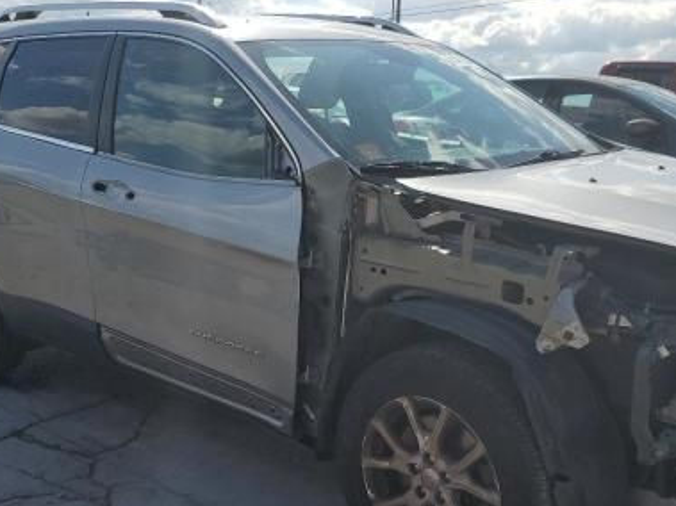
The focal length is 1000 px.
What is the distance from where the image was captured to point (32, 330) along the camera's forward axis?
472cm

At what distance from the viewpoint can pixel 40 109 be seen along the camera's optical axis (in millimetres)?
4638

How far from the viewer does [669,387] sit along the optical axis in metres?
2.87

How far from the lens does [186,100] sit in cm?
395

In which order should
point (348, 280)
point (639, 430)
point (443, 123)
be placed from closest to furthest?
point (639, 430), point (348, 280), point (443, 123)

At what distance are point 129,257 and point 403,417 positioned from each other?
4.66 feet

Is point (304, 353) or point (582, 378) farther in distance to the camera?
point (304, 353)

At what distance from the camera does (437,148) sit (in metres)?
3.78

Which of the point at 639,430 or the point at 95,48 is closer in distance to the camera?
the point at 639,430

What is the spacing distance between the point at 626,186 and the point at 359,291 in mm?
1034

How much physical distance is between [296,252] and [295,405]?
0.57 m

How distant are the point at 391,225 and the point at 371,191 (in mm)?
137

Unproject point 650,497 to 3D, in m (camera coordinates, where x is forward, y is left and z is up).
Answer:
(2.94, -0.94, -0.74)

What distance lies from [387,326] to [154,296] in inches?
44.9

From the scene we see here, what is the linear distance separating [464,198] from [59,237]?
2.04 m

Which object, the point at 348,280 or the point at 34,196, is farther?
the point at 34,196

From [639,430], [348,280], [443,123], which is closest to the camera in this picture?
[639,430]

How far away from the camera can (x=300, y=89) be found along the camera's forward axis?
3733 mm

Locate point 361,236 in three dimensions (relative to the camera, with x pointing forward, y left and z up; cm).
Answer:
(332, -8, 6)

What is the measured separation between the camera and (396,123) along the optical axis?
3838 mm

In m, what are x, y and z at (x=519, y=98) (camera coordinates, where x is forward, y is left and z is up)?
(4.67, -0.85, 0.72)

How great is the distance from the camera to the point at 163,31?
4.13 m

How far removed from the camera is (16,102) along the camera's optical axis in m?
4.81
